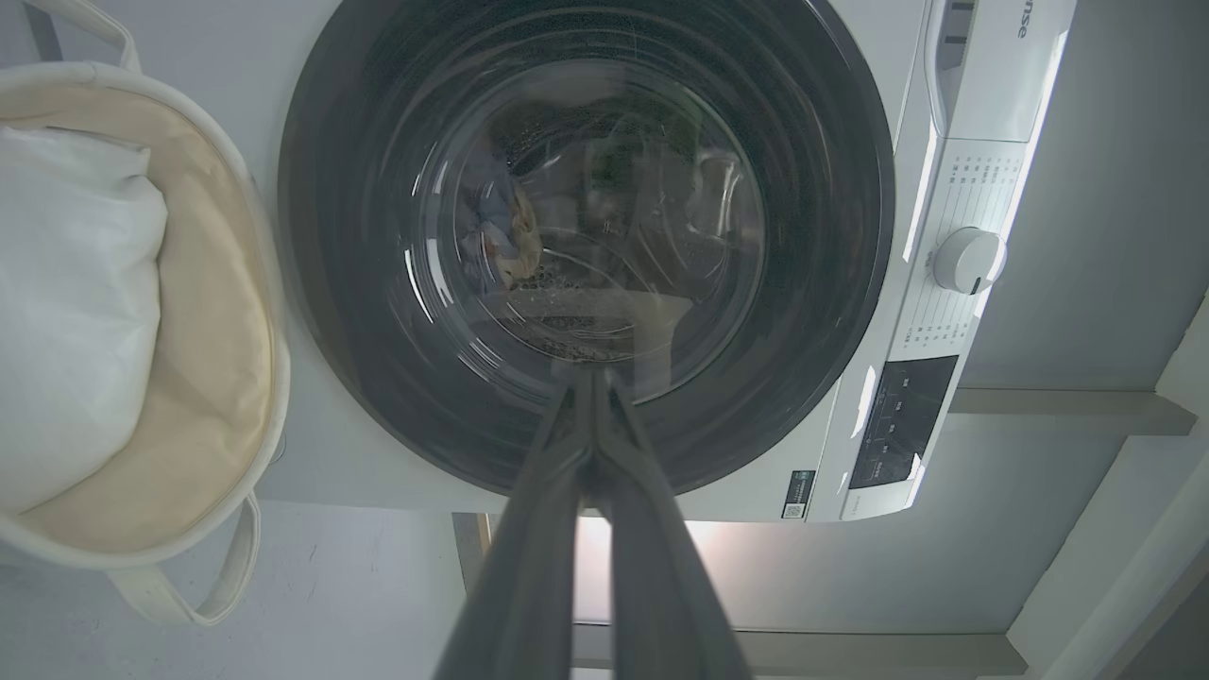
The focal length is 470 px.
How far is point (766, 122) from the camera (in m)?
0.36
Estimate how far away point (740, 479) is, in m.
0.50
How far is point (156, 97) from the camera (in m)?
0.33
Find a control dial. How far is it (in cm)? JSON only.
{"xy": [966, 259], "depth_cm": 41.9}
